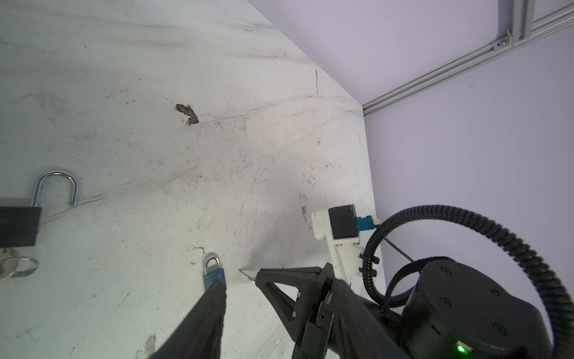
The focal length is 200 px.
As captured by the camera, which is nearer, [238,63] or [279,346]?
[279,346]

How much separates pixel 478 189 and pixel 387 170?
22.6 centimetres

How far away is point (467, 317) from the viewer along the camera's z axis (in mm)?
132

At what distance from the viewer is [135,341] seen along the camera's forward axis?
0.191 metres

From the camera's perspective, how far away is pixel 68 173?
18.2 centimetres

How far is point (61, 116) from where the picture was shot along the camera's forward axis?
7.34 inches

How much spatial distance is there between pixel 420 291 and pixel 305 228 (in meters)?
0.243

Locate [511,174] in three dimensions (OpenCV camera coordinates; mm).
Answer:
(553, -4, 486)

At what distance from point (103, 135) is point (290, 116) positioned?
0.306 m

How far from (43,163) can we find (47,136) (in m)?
0.023

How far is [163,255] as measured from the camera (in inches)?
8.66

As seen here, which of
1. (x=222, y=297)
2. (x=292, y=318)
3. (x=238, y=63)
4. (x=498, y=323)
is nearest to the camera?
(x=222, y=297)

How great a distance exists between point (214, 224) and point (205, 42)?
0.260 m

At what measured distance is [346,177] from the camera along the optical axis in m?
0.544

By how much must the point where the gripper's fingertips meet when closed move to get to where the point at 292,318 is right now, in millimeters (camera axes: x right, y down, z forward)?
(13, 96, 130)

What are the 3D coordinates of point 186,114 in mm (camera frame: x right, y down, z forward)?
(-127, -78, 270)

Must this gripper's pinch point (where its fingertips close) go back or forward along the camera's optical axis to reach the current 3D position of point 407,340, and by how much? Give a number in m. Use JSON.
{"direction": "forward", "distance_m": 0.069}

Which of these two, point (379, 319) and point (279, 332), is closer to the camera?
point (379, 319)

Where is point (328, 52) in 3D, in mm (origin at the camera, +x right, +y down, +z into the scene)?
(126, -312, 541)

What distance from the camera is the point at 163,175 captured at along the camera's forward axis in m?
0.236

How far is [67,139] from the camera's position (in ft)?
0.611

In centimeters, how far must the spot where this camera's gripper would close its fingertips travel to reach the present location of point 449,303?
13.0

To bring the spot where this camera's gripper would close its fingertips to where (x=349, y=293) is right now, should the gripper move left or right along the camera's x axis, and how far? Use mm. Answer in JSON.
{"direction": "right", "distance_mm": 28}

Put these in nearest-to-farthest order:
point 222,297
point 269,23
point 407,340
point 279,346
point 222,297 → point 407,340 → point 279,346 → point 269,23

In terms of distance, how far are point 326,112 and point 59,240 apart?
52.1cm

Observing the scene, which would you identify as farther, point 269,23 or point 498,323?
point 269,23

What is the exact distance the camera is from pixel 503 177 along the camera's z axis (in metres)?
0.494
